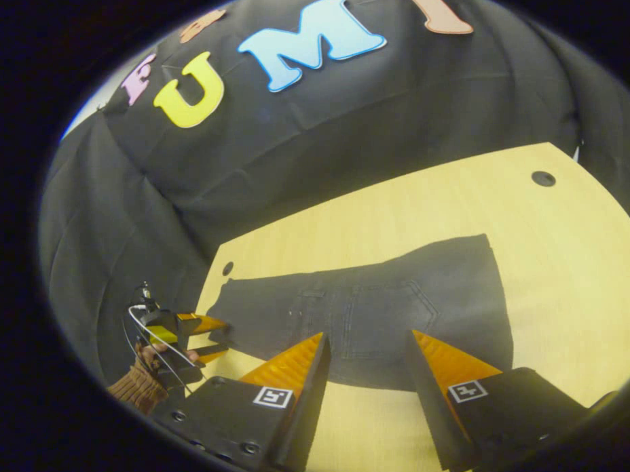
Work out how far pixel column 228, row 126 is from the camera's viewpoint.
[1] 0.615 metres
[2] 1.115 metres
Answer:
[1] 0.615 metres
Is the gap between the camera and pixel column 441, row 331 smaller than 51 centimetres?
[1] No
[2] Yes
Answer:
[2] Yes
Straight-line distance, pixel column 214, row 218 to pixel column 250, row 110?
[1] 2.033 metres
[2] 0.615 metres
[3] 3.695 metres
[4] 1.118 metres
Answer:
[2] 0.615 metres
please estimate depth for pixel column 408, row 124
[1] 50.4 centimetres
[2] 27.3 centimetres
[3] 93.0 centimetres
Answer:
[1] 50.4 centimetres
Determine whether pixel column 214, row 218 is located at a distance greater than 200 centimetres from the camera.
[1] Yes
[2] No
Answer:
[2] No
